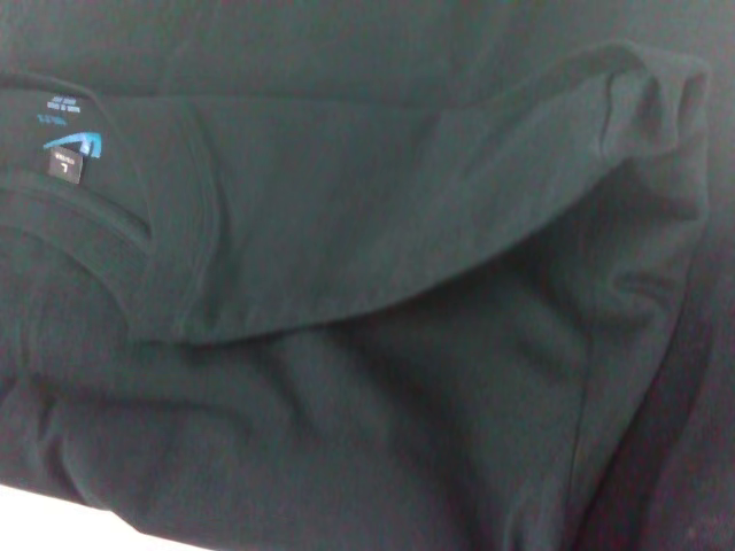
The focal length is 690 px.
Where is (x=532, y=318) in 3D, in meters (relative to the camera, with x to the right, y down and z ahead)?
(0.052, 0.013, 0.230)

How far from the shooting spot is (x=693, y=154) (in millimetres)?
219

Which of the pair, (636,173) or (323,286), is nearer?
(636,173)

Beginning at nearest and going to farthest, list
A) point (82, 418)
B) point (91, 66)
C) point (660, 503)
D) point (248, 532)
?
1. point (660, 503)
2. point (248, 532)
3. point (82, 418)
4. point (91, 66)

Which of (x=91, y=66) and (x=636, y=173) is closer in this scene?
(x=636, y=173)

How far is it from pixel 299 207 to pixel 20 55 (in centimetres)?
20.3

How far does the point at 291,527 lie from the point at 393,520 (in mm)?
35

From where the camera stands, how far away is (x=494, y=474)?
0.707 feet

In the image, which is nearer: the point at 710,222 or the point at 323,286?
the point at 710,222

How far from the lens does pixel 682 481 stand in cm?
20.0

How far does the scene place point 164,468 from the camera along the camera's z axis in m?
0.251

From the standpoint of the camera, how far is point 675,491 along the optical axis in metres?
0.200

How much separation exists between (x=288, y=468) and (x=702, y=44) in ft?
0.673

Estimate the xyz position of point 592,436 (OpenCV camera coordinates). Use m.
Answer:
(0.065, 0.048, 0.210)

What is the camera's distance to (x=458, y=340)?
0.236 m

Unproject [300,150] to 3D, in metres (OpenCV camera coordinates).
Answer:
(-0.030, -0.052, 0.287)

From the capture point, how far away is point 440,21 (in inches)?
11.30

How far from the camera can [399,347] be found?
24.2 centimetres

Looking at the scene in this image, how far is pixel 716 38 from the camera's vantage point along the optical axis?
0.245 meters

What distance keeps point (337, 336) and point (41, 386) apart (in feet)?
0.423

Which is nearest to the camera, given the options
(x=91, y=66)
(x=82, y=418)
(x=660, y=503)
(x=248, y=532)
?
(x=660, y=503)

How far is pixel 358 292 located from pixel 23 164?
193mm

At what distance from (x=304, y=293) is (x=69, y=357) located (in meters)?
0.106
